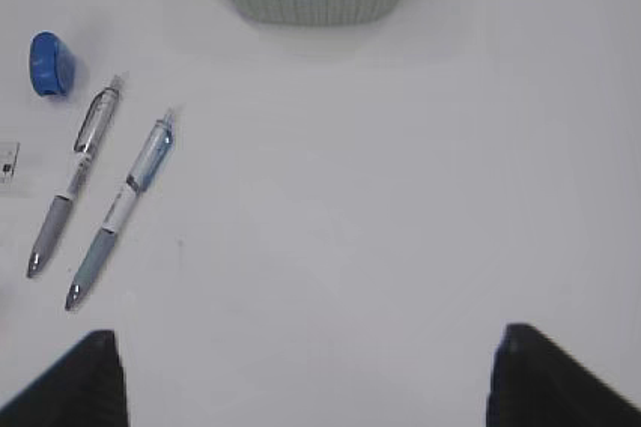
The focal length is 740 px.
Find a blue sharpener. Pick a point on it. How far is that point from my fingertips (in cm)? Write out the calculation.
Where the fingertips would meet: at (303, 348), depth ≈ 12.1 cm
Blue sharpener: at (51, 57), depth ≈ 49.6 cm
Ahead = object depth - fingertip depth = 49.6 - 12.1 = 37.5 cm
Right of the fingertips ≈ -17.2 cm
Down from the fingertips ≈ -11.6 cm
Straight-line distance = √(ahead² + right² + down²) = √(37.5² + (-17.2)² + (-11.6)²) = 42.9 cm
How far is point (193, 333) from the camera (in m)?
0.468
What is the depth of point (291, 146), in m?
0.507
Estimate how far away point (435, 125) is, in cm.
50.8
